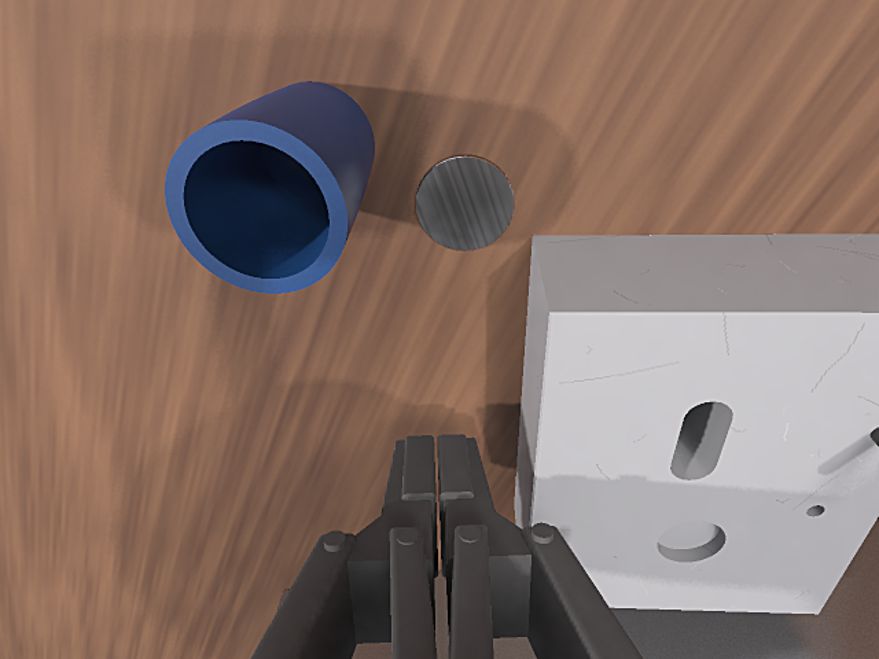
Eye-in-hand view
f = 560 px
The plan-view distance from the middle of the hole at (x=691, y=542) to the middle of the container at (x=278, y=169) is 134 mm.
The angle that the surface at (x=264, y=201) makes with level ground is 87°.
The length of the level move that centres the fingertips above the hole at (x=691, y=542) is 69 mm.
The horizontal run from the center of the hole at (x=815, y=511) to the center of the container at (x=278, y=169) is 147 mm.
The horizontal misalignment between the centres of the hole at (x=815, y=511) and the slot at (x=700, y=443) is 40 mm.
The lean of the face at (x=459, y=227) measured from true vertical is 90°.
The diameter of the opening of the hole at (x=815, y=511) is 4 mm.
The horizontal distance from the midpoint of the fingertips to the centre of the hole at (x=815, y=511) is 95 mm.
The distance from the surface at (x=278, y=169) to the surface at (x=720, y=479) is 128 mm.
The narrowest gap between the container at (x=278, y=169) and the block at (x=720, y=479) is 42 mm.
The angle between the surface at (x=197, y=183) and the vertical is 1°.
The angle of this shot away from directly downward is 33°.
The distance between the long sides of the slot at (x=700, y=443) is 11 mm.
